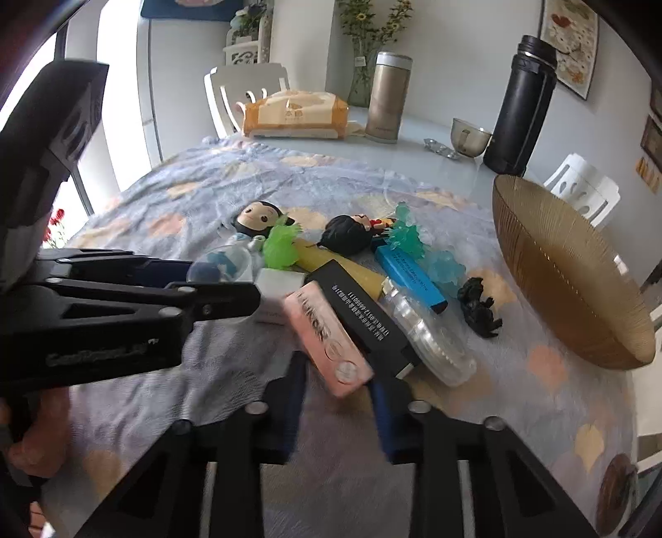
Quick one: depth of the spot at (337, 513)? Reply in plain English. From the lens, the spot at (337, 513) is about 3.6 inches away.
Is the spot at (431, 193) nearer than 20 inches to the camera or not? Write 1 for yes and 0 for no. 1
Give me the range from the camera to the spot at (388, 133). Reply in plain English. The spot at (388, 133) sits 16.8 inches from the camera.
